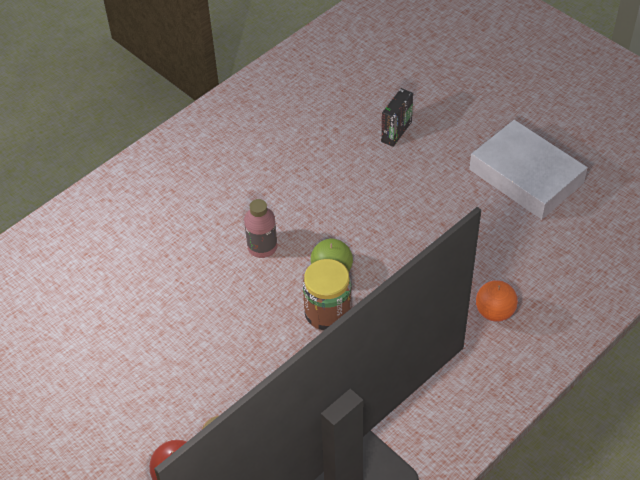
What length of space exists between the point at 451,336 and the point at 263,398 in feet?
1.424

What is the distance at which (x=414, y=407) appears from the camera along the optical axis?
1.879 metres

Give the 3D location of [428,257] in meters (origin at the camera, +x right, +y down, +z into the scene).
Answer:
(0.141, 0.023, 1.518)

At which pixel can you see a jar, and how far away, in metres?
(326, 292), 1.894 metres

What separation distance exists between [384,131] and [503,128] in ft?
0.733

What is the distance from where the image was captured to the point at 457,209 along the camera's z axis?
2132 millimetres

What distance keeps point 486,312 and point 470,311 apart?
0.174 ft

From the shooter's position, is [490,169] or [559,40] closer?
[490,169]

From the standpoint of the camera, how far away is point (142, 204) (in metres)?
2.159

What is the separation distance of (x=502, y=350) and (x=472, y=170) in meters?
0.397

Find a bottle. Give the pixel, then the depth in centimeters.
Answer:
[260, 229], 201.2 centimeters

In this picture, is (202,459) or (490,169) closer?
(202,459)

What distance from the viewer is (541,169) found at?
2.126m

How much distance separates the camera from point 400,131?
2230 millimetres

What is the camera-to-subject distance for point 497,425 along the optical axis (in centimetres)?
185.5

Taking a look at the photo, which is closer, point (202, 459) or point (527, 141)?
point (202, 459)

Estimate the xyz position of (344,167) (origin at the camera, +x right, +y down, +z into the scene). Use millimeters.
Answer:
(46, -137, 2202)

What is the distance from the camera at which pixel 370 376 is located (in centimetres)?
161.2

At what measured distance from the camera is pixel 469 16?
2455 millimetres
